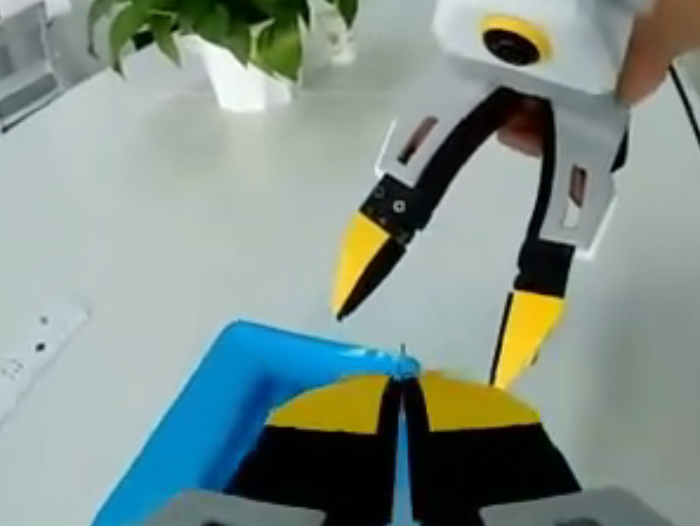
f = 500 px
i need the depth for the point at 168,1
I need it in millimetres. A rough figure will do. Don't use digits. Answer: five hundred fourteen millimetres
Is it the point at 64,413 or the point at 401,17 that's closer to the camera? Answer: the point at 64,413
What distance is there between the point at 644,482 and the point at 55,390 (millimetres)? A rough figure will do. Don't use digits. Answer: three hundred ninety-eight millimetres
Say the depth of the point at 55,390. I need it in millimetres. A rough figure will do. Don't use digits. Answer: three hundred thirty-three millimetres
For the point at 93,24 and the point at 644,482, how much farther from the camera is the first (millimetres)? A rough figure will do. Don't use digits. Answer: three hundred millimetres
Give an estimate of the distance between the point at 401,17 and the point at 168,1. I need it in millimetres. A rough figure will do. Don't use digits. Answer: five hundred ninety-seven millimetres
